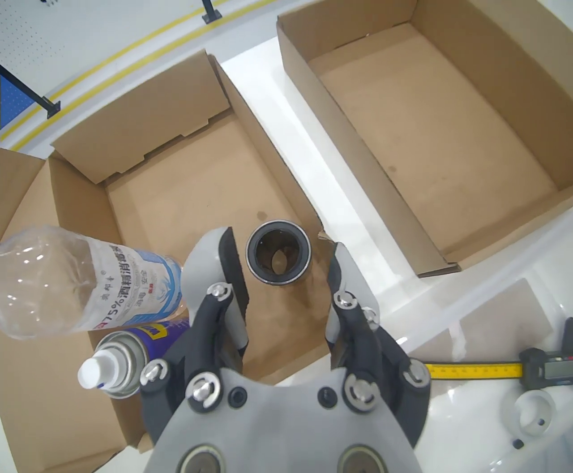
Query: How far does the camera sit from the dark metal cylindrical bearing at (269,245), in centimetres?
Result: 19.3 cm.
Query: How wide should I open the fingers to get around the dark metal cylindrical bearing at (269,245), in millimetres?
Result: 50 mm.
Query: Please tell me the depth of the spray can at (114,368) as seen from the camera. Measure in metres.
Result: 0.122 m.
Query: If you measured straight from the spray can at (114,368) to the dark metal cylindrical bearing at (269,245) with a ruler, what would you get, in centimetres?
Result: 13.6 cm.
